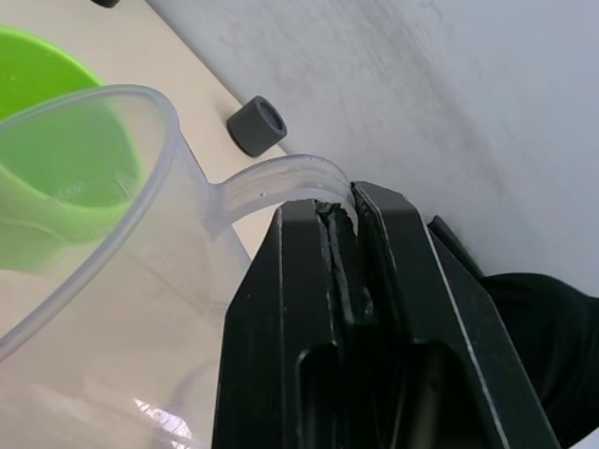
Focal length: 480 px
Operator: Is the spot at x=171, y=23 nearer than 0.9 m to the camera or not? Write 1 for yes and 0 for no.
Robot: 1
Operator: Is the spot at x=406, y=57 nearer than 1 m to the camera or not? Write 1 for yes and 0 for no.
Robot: 1
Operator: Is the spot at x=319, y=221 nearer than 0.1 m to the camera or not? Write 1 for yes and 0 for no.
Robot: 1
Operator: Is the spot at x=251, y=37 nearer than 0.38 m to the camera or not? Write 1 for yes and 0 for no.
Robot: 0
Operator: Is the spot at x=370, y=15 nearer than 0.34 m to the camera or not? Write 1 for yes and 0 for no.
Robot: 0
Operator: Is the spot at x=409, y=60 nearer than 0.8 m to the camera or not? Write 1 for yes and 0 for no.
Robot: 1
